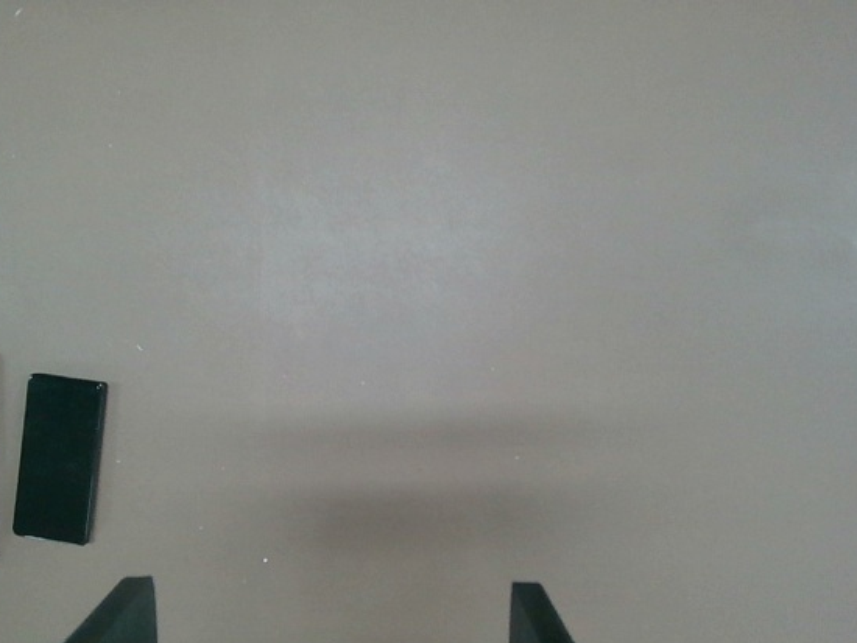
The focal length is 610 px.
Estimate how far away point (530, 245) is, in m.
0.549
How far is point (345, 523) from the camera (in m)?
0.574
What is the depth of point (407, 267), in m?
0.552
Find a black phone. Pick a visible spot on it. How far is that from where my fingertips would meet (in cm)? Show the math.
Where the fingertips would meet: pixel (339, 595), depth ≈ 16.4 cm
Black phone: pixel (66, 408), depth ≈ 56.0 cm
Ahead = object depth - fingertip depth = 56.0 - 16.4 = 39.6 cm
Right of the fingertips ≈ -28.2 cm
Down from the fingertips ≈ -2.9 cm
Total distance = sqrt(ahead^2 + right^2 + down^2) = sqrt(39.6^2 + (-28.2)^2 + (-2.9)^2) = 48.7 cm
